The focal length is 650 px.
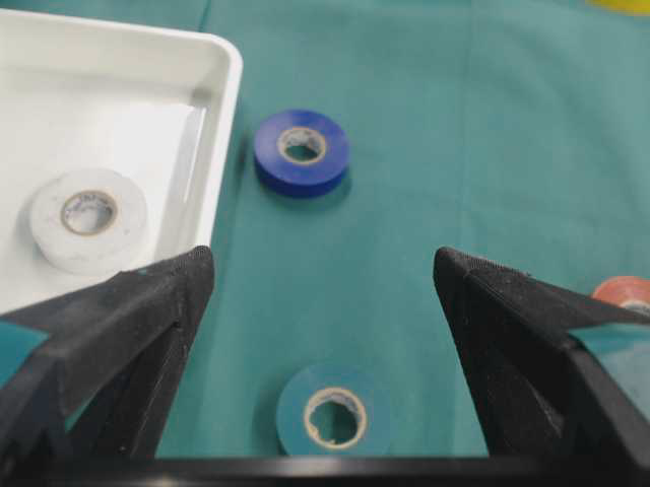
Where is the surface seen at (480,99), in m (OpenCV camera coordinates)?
(0.144, -0.122, 0.565)

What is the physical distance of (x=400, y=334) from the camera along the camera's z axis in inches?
17.36

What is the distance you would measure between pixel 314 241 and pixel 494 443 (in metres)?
0.350

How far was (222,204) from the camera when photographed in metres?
0.480

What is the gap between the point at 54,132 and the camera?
495 millimetres

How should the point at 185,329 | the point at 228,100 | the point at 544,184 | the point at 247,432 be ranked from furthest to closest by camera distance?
the point at 544,184
the point at 228,100
the point at 247,432
the point at 185,329

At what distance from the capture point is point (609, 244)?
500 mm

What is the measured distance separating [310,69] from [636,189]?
0.958ft

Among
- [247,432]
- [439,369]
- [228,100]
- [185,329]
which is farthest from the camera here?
[228,100]

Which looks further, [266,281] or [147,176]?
[147,176]

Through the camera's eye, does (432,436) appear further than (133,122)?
No

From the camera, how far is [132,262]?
0.446 meters

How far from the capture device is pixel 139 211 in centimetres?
44.2

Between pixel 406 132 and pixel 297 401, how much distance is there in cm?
25.2

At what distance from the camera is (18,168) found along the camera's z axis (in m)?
0.474

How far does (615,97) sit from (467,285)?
1.732ft

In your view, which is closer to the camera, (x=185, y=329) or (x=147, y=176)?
(x=185, y=329)

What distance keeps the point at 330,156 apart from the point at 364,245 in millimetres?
73

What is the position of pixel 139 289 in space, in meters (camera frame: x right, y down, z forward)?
(-0.034, 0.010, 0.126)

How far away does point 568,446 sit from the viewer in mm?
92

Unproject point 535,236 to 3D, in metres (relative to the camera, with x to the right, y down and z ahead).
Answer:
(0.169, -0.002, 0.496)

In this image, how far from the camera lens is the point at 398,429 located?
407 millimetres

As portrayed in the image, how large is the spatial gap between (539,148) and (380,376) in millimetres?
253
